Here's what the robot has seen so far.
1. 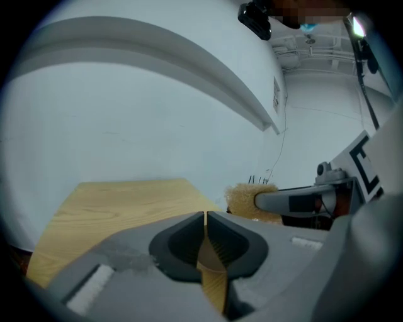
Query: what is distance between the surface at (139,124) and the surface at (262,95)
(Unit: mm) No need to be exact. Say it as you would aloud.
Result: one thousand forty-four millimetres
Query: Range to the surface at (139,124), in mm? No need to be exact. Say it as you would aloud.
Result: three hundred seventy-four millimetres
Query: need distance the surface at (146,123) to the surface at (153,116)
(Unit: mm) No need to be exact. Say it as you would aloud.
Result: fifty-two millimetres
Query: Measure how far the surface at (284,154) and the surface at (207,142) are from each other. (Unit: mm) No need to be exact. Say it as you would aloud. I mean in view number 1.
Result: one thousand six hundred twenty-nine millimetres
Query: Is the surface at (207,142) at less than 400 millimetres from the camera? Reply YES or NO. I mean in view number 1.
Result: NO
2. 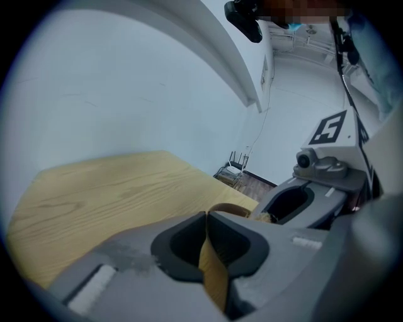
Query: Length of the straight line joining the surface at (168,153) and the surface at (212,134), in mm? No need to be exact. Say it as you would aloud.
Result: four hundred eighty millimetres
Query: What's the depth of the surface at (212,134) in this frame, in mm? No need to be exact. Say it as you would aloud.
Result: seven hundred ninety-seven millimetres
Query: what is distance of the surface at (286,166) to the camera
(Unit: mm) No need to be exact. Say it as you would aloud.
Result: one thousand four hundred eighty-three millimetres
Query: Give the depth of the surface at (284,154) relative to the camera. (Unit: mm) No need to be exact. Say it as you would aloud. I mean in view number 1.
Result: one thousand four hundred twenty-three millimetres
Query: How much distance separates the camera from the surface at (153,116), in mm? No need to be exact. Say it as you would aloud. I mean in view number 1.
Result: four hundred six millimetres
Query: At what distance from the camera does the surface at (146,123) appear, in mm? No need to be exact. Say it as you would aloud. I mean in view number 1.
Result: three hundred ninety-four millimetres
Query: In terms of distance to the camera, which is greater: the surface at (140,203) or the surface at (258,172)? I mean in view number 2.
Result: the surface at (258,172)
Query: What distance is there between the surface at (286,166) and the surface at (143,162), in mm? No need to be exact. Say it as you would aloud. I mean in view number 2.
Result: two thousand one hundred fifty-six millimetres
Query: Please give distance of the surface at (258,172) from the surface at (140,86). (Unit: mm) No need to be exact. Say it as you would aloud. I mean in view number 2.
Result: two thousand one hundred twenty-eight millimetres
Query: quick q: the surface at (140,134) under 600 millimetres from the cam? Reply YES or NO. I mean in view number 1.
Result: YES
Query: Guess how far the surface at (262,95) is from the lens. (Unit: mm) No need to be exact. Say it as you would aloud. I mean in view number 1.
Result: seven hundred twenty-five millimetres
